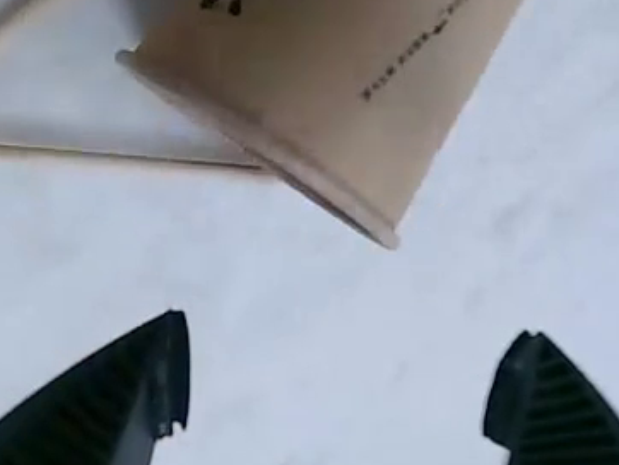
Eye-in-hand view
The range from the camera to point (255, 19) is 139 mm.
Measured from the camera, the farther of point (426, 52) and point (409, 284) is point (409, 284).
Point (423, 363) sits 245 mm from the camera.
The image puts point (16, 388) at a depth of 212 mm.
